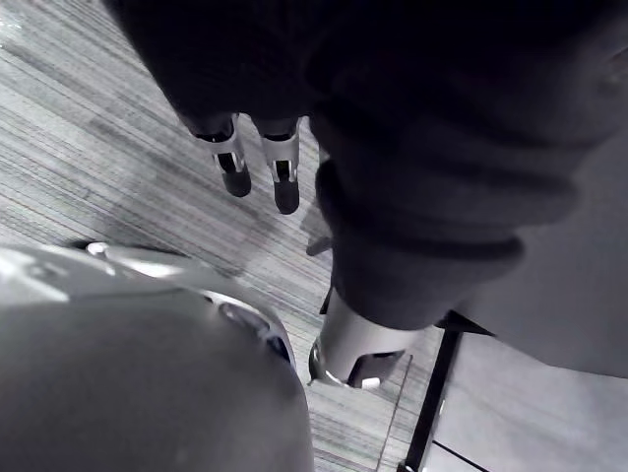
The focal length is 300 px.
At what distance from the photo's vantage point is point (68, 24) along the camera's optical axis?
54.0 centimetres

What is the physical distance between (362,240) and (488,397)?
708mm

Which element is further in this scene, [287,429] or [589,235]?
[589,235]

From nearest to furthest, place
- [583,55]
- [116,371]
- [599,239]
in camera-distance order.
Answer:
[583,55] → [116,371] → [599,239]

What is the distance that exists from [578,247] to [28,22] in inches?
33.00

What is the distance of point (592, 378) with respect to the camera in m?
0.45

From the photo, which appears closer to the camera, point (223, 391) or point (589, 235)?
point (223, 391)

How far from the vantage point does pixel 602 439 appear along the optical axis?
1.312 feet

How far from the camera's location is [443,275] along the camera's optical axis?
60mm

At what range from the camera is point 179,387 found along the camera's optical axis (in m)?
0.11

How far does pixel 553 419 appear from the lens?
0.47 meters

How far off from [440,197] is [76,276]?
0.20 metres

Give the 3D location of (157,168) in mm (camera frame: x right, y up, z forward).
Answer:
(-285, 121, 557)

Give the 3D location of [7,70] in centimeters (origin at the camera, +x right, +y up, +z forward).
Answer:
(-50.9, 27.4, 50.4)

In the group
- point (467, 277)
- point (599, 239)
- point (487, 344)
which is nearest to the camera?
point (467, 277)

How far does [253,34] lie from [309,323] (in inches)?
23.47

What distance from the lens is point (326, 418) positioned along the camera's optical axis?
602 mm

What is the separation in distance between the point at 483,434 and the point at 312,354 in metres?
0.66

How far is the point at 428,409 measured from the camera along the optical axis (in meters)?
0.67

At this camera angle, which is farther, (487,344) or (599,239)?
(487,344)

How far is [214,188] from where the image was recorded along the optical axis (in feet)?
1.92

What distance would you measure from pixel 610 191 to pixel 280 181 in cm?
17.9

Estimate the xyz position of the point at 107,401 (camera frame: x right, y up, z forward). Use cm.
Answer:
(-6.2, -5.0, 9.0)
